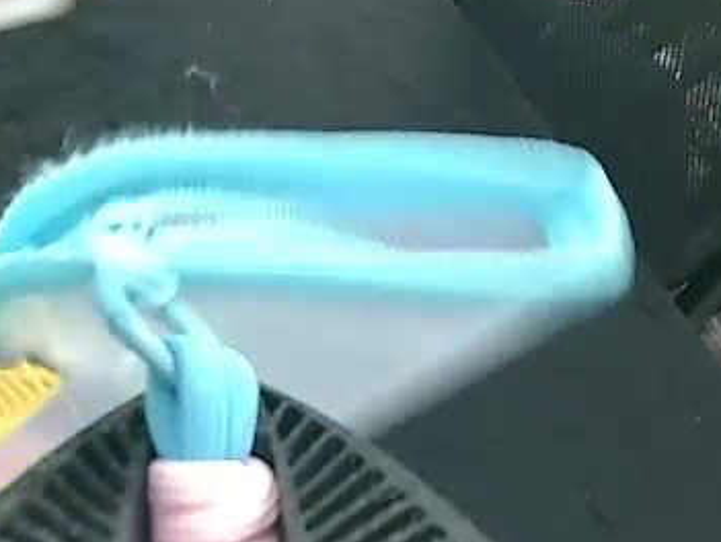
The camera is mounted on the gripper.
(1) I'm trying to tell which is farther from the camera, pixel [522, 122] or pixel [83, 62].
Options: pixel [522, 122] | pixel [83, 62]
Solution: pixel [522, 122]
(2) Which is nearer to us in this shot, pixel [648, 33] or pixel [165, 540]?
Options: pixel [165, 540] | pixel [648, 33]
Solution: pixel [165, 540]
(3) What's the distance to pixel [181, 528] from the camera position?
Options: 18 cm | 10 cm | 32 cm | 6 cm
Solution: 10 cm
